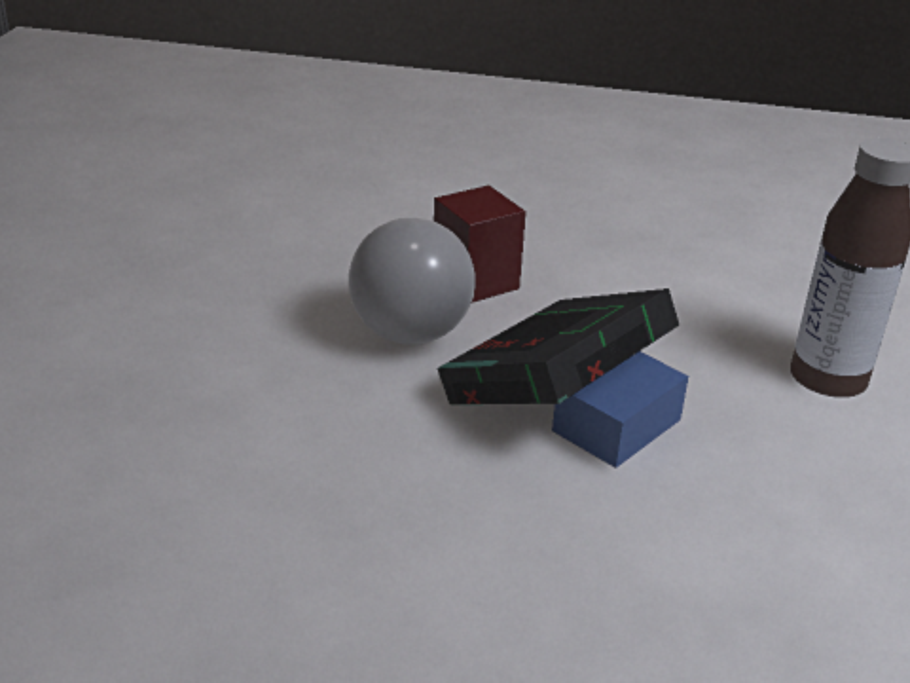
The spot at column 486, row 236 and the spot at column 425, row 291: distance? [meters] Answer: 0.08
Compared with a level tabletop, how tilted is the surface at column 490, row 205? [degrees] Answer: 0
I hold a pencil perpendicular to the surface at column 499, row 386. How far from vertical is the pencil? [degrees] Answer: 90
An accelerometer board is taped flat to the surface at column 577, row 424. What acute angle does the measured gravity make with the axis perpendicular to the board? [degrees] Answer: 90
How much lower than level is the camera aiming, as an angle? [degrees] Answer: 33
